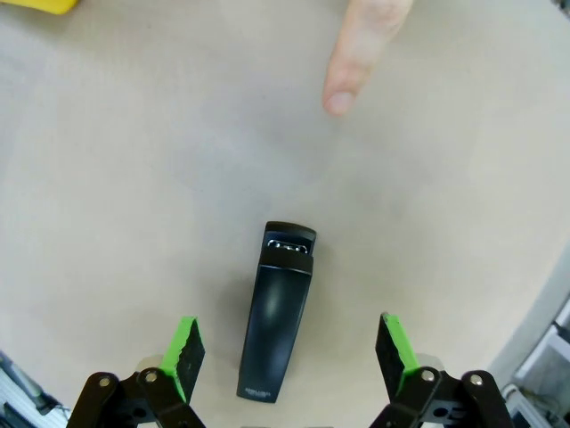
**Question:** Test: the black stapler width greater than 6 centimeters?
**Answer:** no

